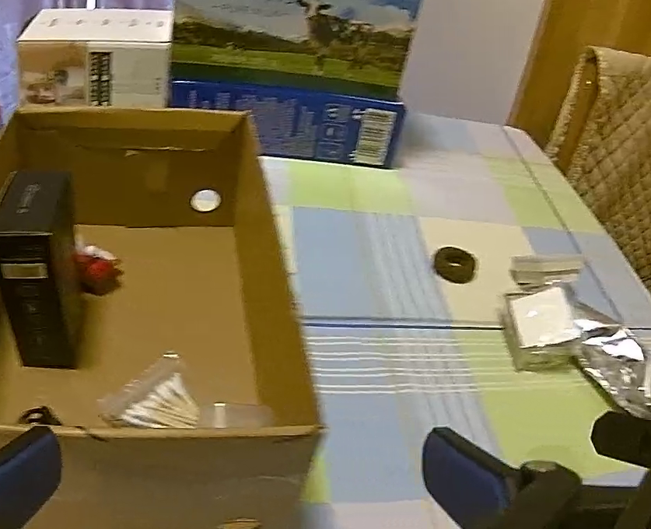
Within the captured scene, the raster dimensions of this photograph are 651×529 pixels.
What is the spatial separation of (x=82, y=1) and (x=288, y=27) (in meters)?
1.134

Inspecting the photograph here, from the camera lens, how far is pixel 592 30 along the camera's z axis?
844 mm

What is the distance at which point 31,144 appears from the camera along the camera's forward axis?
1.535 ft

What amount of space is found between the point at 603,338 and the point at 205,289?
381 mm

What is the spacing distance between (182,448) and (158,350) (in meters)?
0.206

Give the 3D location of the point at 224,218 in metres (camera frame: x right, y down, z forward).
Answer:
(-0.099, -0.045, 0.567)

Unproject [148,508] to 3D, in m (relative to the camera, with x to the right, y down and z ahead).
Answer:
(-0.091, 0.130, 0.278)

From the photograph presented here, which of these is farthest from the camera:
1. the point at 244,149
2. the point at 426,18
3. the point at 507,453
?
the point at 426,18

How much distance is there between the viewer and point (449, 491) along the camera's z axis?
12.4 centimetres

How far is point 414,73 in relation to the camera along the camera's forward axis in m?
1.383

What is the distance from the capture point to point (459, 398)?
470 millimetres

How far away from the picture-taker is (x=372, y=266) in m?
0.583

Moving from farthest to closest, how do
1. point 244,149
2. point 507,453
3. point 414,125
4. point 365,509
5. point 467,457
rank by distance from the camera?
point 414,125, point 244,149, point 507,453, point 365,509, point 467,457

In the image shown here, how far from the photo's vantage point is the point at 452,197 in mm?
722

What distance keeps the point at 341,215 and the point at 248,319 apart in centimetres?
20.8

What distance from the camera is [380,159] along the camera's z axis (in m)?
0.727

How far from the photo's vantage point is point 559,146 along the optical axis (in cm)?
94.6

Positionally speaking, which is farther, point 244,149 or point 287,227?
point 287,227

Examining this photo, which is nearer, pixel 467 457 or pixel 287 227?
pixel 467 457

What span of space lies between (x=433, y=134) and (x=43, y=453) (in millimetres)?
807

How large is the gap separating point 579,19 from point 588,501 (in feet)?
3.104

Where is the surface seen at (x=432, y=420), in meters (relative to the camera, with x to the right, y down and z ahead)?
(0.088, 0.122, 0.446)

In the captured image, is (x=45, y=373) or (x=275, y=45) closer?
(x=45, y=373)
